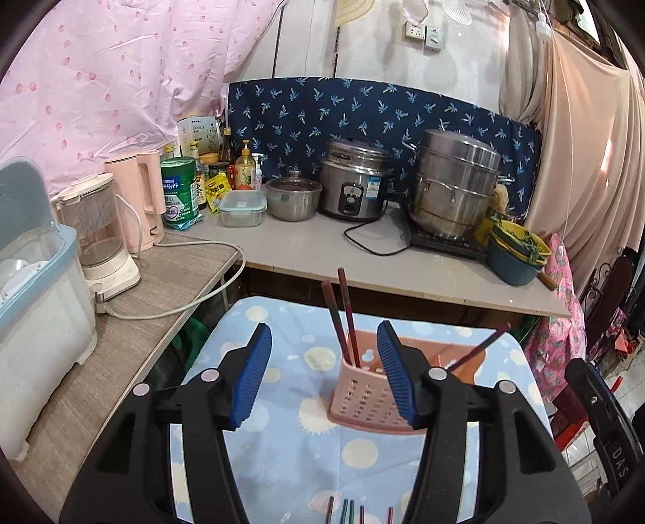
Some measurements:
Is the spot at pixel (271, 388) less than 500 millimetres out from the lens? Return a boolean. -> true
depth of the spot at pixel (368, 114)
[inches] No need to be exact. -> I'd say 34 inches.
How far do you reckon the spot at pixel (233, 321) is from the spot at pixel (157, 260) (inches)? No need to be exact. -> That's roughly 10 inches.
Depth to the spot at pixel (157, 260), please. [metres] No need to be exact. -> The camera is 0.49 metres from the spot at pixel (157, 260).
